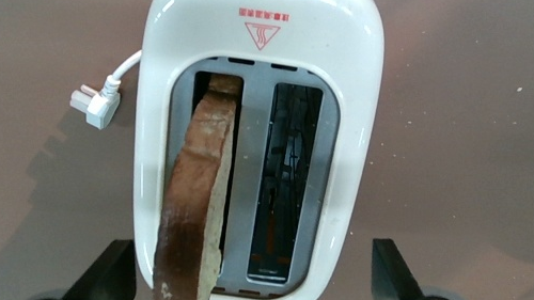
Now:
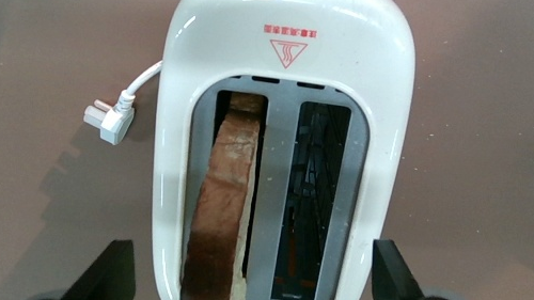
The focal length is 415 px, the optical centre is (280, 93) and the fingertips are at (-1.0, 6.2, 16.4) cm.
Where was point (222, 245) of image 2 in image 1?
[193, 211]
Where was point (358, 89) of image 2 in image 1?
[329, 71]
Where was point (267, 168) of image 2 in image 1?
[243, 146]
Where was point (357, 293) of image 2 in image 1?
[329, 268]
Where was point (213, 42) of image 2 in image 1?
[190, 24]
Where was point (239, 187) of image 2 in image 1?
[213, 160]
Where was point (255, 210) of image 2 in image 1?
[232, 186]
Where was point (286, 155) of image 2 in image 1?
[261, 134]
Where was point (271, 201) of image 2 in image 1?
[247, 178]
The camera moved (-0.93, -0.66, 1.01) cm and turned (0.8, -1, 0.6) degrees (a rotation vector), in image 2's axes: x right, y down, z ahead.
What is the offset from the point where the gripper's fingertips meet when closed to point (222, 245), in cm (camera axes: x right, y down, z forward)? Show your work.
In image 1: (193, 211)
Lens distortion: small
Without the rotation = (193, 211) rotated by (-0.8, 1, -0.6) degrees = (201, 218)
Disparity in y = 218 − 245 = -27 px
Pixels from centre = 218 − 93 = 125 px
Depth = (focal length × move down − pixels from centre × move ahead) ÷ disparity = (415 × (-0.66) − 125 × 1.01) ÷ (-27) = (-273.9 − 126.25) ÷ (-27) = -400.15 ÷ (-27) = 14.8 cm
Right of the camera = (x − centre x) × depth ÷ focal length = (222 − 280) × 14.8 ÷ 415 = -2.1 cm
Down from the camera = (y − centre y) × depth ÷ focal length = (245 − 93) × 14.8 ÷ 415 = 5.4 cm
From the fingertips = (right, down, depth) − fingertips = (-2.1, 5.4, 14.8) − (-1.0, 6.2, 16.4) = (-1.1, -0.8, -1.6) cm
Would closing now pinch that exact spot? yes
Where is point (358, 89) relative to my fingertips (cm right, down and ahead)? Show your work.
In image 1: (329, 71)
Lens distortion: small
Without the rotation = (329, 71) rotated by (-0.8, 1, -0.6) degrees = (336, 76)
Disparity in x = 336 − 358 = -22 px
Pixels from centre = 336 − 280 = 56 px
Depth = (focal length × move right − pixels from centre × move ahead) ÷ disparity = (415 × (-0.93) − 56 × 1.01) ÷ (-22) = (-385.95 − 56.56) ÷ (-22) = -442.51 ÷ (-22) = 20.1 cm
Right of the camera = (x − centre x) × depth ÷ focal length = (358 − 280) × 20.1 ÷ 415 = 3.8 cm
Down from the camera = (y − centre y) × depth ÷ focal length = (89 − 93) × 20.1 ÷ 415 = -0.2 cm
From the fingertips = (right, down, depth) − fingertips = (3.8, -0.2, 20.1) − (-1.0, 6.2, 16.4) = (4.8, -6.4, 3.7) cm
Would closing now pinch that exact spot? no
